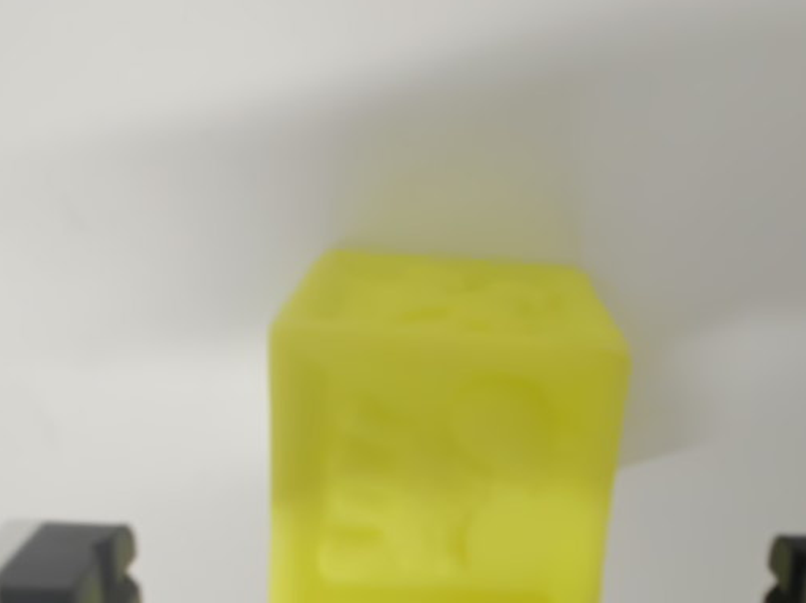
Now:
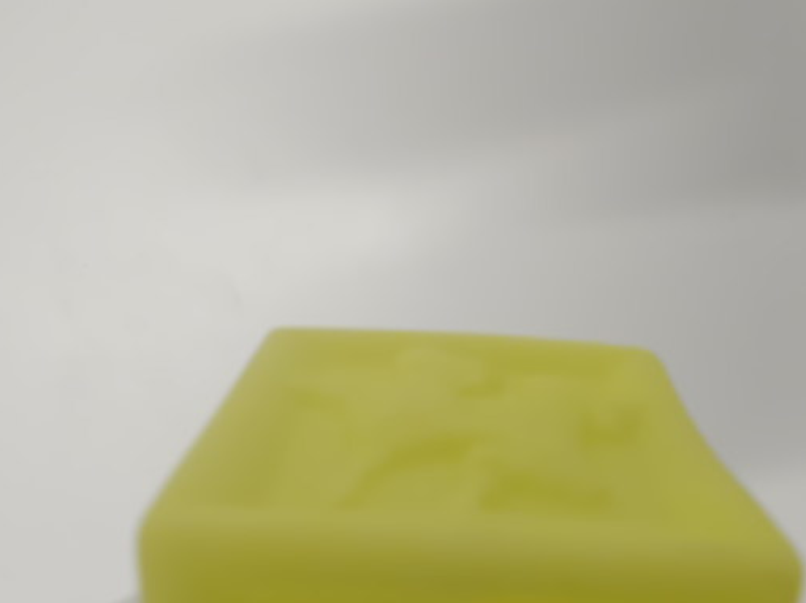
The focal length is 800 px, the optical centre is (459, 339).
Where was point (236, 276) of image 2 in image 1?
[47, 395]
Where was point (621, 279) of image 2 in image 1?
[703, 405]
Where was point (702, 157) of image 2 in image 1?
out of view
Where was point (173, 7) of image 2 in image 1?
out of view
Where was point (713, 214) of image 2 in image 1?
out of view
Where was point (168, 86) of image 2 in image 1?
out of view
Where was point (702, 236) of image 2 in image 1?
out of view
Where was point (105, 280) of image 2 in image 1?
out of view
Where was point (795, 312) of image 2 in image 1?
out of view
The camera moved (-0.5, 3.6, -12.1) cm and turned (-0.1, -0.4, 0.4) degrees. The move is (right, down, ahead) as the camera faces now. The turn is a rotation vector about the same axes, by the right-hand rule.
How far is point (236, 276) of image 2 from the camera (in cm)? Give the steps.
Match in image 1: (47, 395)
Lens distortion: small
With the camera's turn undone = (47, 395) rotated by (0.1, 0.4, -0.4) degrees = (54, 396)
Parallax in x = 54 - 236 = -182 px
Pixels from centre = 54 - 459 = -405 px
Depth = (focal length · move right - pixels from centre · move ahead) / parallax = (800 · (-0.5) - (-405) · (-12.1)) / (-182) = (-400 - 4900.5) / (-182) = -5300.5 / (-182) = 29.1 cm
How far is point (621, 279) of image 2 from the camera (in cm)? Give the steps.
Match in image 1: (703, 405)
Lens distortion: small
With the camera's turn undone = (703, 405) rotated by (0.1, 0.4, -0.4) degrees = (710, 402)
Parallax in y = 402 - 279 = 123 px
Pixels from centre = 402 - 339 = 63 px
Depth = (focal length · move down - pixels from centre · move ahead) / parallax = (800 · 3.6 - 63 · (-12.1)) / 123 = (2880 - (-762.3)) / 123 = 3642.3 / 123 = 29.6 cm
